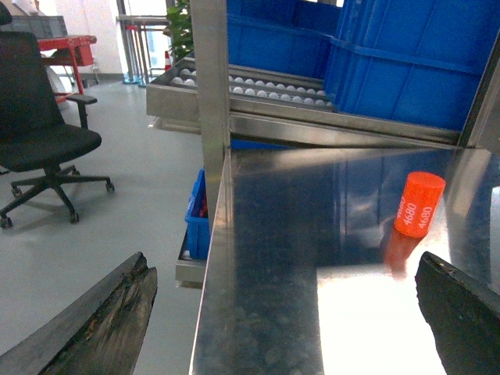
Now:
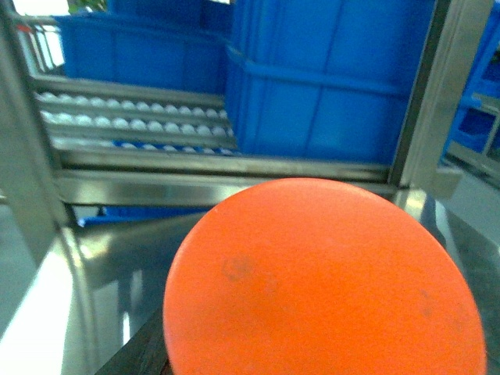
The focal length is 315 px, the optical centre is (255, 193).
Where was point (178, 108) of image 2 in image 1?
[286, 86]
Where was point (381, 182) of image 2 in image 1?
[452, 144]
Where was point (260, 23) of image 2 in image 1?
[370, 18]
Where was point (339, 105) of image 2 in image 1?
[422, 80]
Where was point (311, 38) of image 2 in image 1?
[406, 29]
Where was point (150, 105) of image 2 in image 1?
[266, 83]
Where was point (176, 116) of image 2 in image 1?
[285, 90]
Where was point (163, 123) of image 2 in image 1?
[279, 94]
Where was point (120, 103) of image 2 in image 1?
[244, 80]
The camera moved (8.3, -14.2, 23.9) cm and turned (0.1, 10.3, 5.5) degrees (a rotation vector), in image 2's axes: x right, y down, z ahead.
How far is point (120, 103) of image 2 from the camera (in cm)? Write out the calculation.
Same point in image 1: (244, 80)
Lens distortion: small
Corrected for the turn = (244, 80) rotated by (-0.1, -10.3, -5.5) degrees = (175, 82)
Shift in x = 175 - 120 = 55 px
Pixels from centre = 175 - 255 = -80 px
Depth = (focal length · move right - pixels from centre · move ahead) / shift = (315 · 8.3 - (-80) · 23.9) / 55 = (2614.5 - (-1912)) / 55 = 4526.5 / 55 = 82.3 cm
